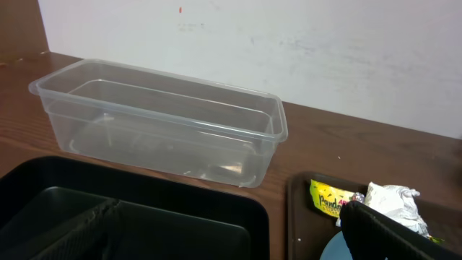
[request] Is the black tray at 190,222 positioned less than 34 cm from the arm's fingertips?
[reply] yep
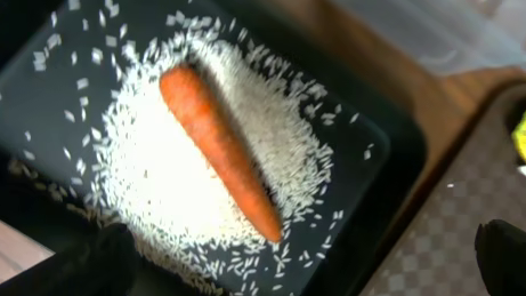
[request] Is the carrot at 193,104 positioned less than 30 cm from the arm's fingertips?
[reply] yep
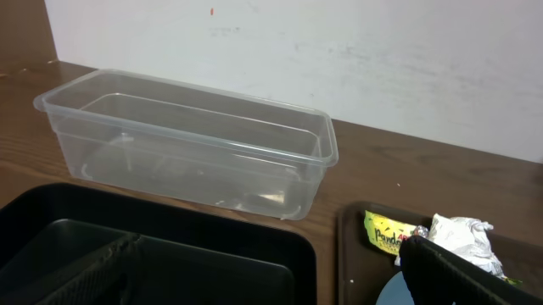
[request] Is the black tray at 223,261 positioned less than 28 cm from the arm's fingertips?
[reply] yep
